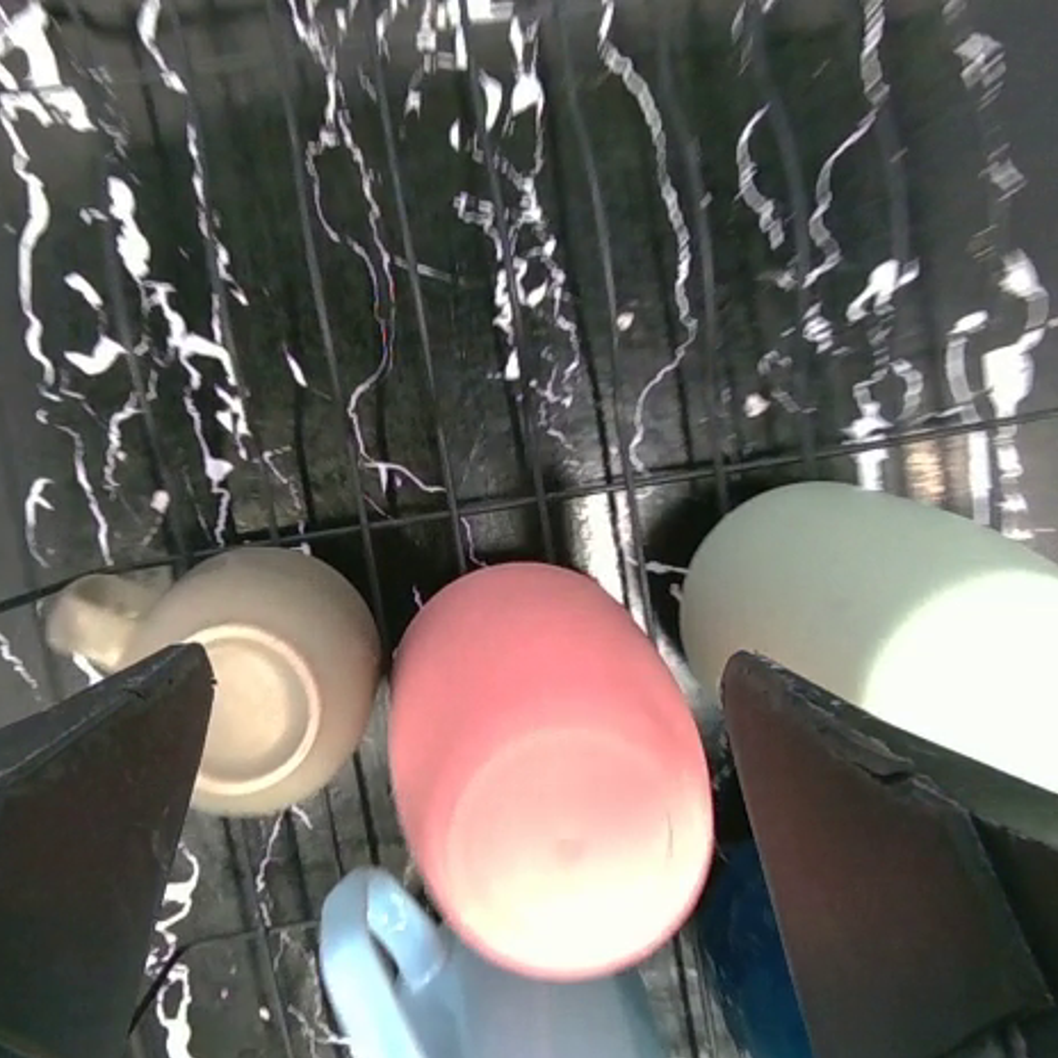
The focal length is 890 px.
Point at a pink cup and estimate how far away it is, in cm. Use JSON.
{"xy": [552, 787], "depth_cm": 15.5}
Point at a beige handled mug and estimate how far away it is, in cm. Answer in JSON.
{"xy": [283, 628], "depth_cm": 20.5}
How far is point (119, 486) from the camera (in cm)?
27.8
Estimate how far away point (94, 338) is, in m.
0.272
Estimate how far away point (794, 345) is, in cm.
27.5
